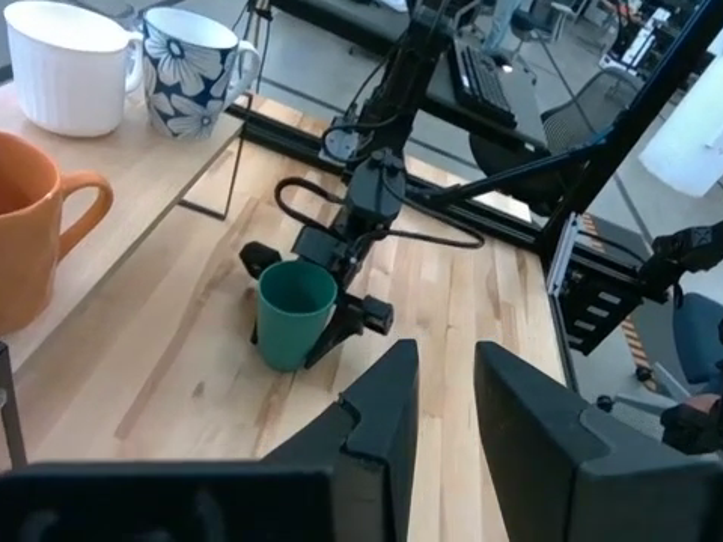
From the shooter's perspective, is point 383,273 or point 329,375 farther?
point 383,273

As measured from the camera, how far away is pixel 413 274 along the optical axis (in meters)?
0.726

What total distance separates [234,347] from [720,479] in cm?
53.4

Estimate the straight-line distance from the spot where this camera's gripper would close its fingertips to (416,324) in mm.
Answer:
549

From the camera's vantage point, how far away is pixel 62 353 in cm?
47.3

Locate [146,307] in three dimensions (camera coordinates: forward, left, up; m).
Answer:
(0.539, 0.227, -0.039)

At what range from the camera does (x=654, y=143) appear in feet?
13.185

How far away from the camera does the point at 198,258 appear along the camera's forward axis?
2.018ft

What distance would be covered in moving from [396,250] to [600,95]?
2.019 meters

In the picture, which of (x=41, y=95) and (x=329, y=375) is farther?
(x=329, y=375)

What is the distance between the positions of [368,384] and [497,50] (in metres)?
1.772

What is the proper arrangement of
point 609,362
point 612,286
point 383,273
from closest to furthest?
point 383,273, point 612,286, point 609,362

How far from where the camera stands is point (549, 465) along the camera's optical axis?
0.062 meters

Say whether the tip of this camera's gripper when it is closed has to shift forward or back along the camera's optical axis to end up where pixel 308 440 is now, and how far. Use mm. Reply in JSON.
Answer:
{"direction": "back", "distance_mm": 44}

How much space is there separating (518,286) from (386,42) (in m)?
0.752

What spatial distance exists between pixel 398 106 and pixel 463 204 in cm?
37.7

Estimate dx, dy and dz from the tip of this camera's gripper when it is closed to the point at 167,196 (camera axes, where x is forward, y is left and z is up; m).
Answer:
(0.347, 0.193, 0.087)

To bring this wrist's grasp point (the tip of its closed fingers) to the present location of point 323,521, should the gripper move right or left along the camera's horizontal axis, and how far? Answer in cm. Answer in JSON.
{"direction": "left", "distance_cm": 2.2}

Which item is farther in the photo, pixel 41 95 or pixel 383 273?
pixel 383 273

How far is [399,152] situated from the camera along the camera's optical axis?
1.948 ft

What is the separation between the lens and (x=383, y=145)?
1.922 ft

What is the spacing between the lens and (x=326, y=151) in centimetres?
85.4

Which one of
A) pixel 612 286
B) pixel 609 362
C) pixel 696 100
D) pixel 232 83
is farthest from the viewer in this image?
pixel 696 100

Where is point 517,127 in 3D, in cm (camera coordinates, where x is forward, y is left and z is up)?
(116.0, -37.9, 35.0)

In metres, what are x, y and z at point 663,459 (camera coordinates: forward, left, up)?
(0.056, -0.037, -0.023)

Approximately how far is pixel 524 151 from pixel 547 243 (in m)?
0.382

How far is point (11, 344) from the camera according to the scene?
1.006 ft
